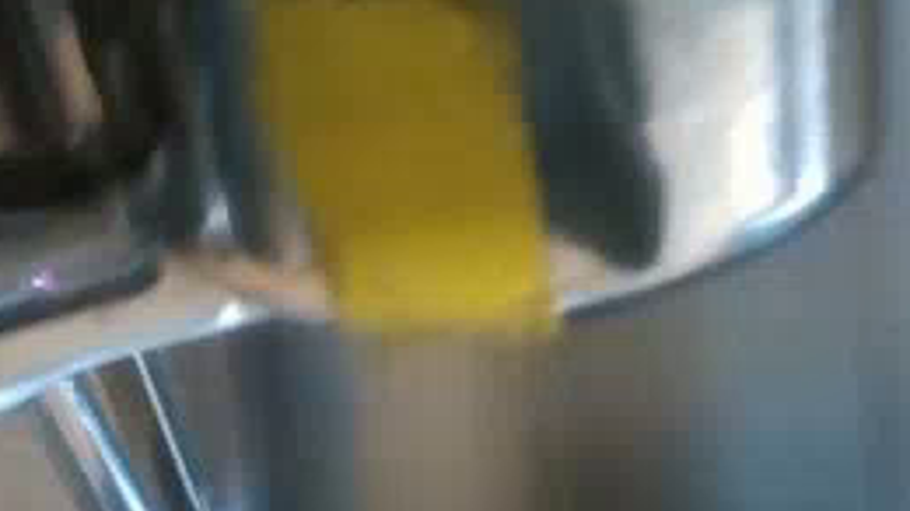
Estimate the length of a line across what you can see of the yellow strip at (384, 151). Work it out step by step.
Physical span: about 1.8 cm
Edges: (277, 172), (525, 125)
Apparent span = sqrt((525 - 277)^2 + (172 - 125)^2) = 252 px
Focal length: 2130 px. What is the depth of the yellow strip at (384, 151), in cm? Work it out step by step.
Distance from the camera = focal length * physical span / apparent span = 2130 * 1.8 / 252 = 15.2 cm
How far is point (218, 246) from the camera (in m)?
0.149
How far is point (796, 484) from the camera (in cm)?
24.8
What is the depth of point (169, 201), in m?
0.148
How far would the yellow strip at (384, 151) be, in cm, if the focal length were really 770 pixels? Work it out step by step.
Distance from the camera = focal length * physical span / apparent span = 770 * 1.8 / 252 = 5.5 cm
